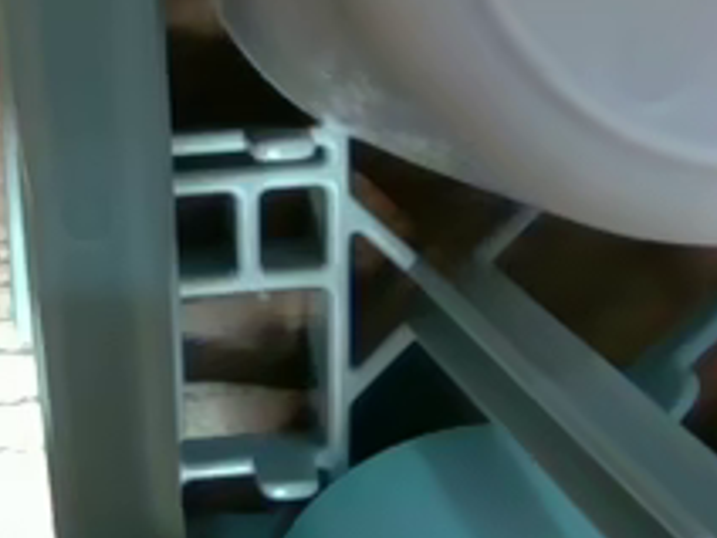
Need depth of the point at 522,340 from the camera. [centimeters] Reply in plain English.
In this image, the depth of the point at 522,340 is roughly 14.9 centimeters.

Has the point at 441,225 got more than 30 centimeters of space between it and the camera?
Nope.

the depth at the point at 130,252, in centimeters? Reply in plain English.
The range from the camera to the point at 130,252 is 7.6 centimeters.

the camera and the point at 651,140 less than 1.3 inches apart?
Nope.

